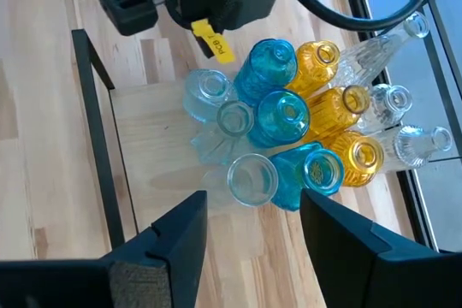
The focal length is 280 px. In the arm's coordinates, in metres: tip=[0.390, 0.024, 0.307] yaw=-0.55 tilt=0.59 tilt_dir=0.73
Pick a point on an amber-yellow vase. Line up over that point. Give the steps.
Amber-yellow vase: at (358, 150)
Going straight down, the gripper lands at: (196, 208)
Offset right in the picture ≈ 0.181 m
Offset up in the picture ≈ 0.066 m
Picture right, in the arm's axes = (cos(yaw), sin(yaw)) = (cos(-0.55), sin(-0.55)) = (0.853, -0.523)
Picture up, in the arm's axes = (-sin(yaw), cos(yaw)) = (0.523, 0.853)
Move = offset right × picture right + offset up × picture up = 0.181 × (0.853, -0.523) + 0.066 × (0.523, 0.853) = (0.189, -0.038) m
New position = tip + move = (0.390, 0.024) + (0.189, -0.038) = (0.579, -0.014) m
Distance to move = √(0.189² + (-0.038)²) = 0.193 m
Lined up before the move (within 0.02 m)? 0.193 ≥ 0.02, so no
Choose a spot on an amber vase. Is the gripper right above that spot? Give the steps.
Amber vase: at (338, 106)
Going straight down, the gripper lands at: (196, 208)
Offset right in the picture ≈ 0.155 m
Offset up in the picture ≈ 0.117 m
Picture right, in the arm's axes = (cos(yaw), sin(yaw)) = (cos(-0.55), sin(-0.55)) = (0.853, -0.523)
Picture up, in the arm's axes = (-sin(yaw), cos(yaw)) = (0.523, 0.853)
Move = offset right × picture right + offset up × picture up = 0.155 × (0.853, -0.523) + 0.117 × (0.523, 0.853) = (0.193, 0.019) m
New position = tip + move = (0.390, 0.024) + (0.193, 0.019) = (0.583, 0.043) m
Distance to move = √(0.193² + 0.019²) = 0.194 m
Lined up (within 0.02 m)? 0.194 ≥ 0.02, so no
